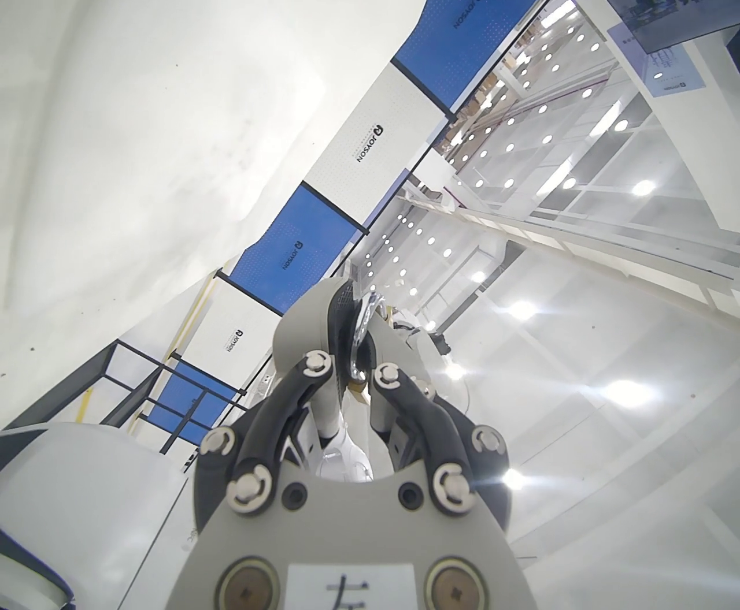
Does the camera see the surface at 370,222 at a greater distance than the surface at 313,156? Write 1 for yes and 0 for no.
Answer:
1
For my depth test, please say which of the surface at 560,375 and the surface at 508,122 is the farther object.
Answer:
The surface at 508,122.
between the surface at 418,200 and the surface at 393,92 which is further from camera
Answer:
The surface at 418,200.
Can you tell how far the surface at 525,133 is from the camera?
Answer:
9.87 m.
